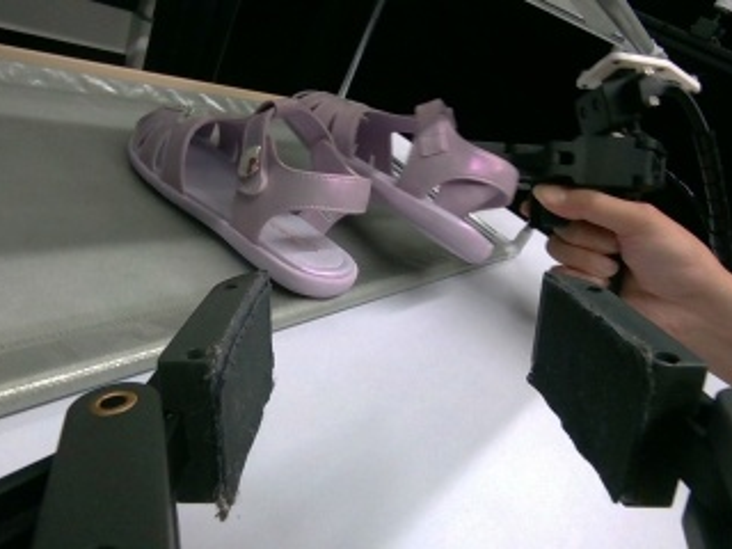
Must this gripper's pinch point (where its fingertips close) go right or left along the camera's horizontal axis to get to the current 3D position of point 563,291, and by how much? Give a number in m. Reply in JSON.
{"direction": "right", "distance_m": 0.030}

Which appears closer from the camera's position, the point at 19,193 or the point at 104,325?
the point at 104,325

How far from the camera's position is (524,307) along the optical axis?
1.246ft

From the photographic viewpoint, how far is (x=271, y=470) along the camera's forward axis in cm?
17.4

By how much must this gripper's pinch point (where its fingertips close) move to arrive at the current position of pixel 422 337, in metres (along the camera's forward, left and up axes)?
(0.172, -0.023, -0.029)

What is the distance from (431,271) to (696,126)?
190 millimetres

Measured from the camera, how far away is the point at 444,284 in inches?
13.86

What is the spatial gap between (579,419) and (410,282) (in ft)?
0.770

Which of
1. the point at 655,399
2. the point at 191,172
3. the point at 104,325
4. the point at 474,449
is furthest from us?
the point at 191,172

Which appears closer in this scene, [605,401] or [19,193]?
[605,401]

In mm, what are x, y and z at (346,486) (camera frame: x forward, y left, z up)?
(182, 7, -78)

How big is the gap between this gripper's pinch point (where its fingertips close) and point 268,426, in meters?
0.101

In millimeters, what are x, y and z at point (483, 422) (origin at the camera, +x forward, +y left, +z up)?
(247, -58, -73)

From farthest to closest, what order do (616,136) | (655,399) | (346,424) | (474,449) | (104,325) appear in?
(616,136) > (474,449) > (346,424) > (104,325) > (655,399)

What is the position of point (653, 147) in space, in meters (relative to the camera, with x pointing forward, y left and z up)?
(0.297, -0.172, 0.076)

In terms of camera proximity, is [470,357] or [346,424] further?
[470,357]

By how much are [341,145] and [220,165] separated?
7.6cm

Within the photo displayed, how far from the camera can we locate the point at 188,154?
30.2cm

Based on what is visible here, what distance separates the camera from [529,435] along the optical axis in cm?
25.4

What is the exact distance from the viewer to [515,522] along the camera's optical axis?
0.203 metres

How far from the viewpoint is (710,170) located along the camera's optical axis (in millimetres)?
329

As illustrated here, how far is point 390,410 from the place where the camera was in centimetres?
22.5

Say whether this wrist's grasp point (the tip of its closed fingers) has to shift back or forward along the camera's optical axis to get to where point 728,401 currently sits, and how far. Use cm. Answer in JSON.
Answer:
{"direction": "back", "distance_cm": 4.6}

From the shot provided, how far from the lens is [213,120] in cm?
28.5

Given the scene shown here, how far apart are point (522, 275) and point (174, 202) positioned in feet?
0.956

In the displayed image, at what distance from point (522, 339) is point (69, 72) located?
366 mm

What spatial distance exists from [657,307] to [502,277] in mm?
120
